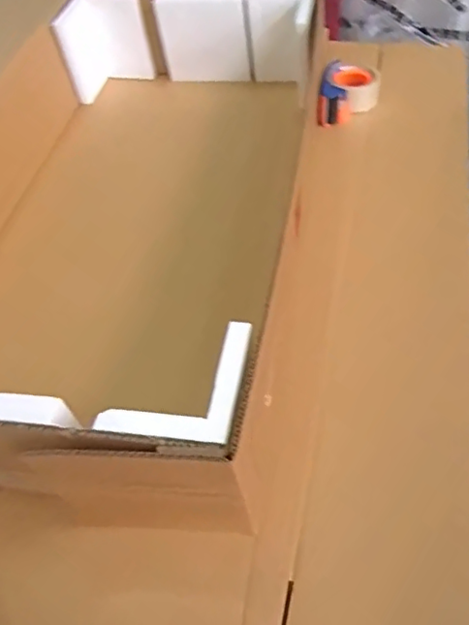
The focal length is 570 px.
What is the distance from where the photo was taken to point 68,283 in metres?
0.79

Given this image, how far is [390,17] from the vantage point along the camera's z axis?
5.429 ft

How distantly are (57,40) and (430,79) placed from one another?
724mm

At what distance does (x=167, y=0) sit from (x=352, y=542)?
941 mm

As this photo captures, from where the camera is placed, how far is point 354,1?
1.65 metres

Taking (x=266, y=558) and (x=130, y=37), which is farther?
(x=130, y=37)

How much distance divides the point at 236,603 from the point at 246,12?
0.94 m

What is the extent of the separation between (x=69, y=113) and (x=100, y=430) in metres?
0.79

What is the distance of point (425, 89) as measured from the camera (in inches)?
42.48

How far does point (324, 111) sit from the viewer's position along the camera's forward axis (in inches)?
39.12

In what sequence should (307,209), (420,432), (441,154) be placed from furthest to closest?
(441,154)
(307,209)
(420,432)

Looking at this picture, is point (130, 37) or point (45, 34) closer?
point (45, 34)

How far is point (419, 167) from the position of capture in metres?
0.95

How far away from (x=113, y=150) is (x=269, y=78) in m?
0.36

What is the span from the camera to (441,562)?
56.0cm

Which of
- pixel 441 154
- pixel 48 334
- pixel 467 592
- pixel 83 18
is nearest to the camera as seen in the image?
pixel 467 592

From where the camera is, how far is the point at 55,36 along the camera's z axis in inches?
39.74

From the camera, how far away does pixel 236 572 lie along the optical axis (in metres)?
0.58

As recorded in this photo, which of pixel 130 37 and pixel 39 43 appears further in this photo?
pixel 130 37

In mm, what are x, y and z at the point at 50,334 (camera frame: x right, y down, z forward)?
(-243, 28, 775)

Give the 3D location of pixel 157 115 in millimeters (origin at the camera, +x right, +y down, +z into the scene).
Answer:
(-148, -379, 1076)

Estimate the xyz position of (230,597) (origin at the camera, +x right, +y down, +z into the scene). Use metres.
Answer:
(-0.003, 0.270, 0.568)

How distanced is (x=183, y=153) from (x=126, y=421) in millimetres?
611
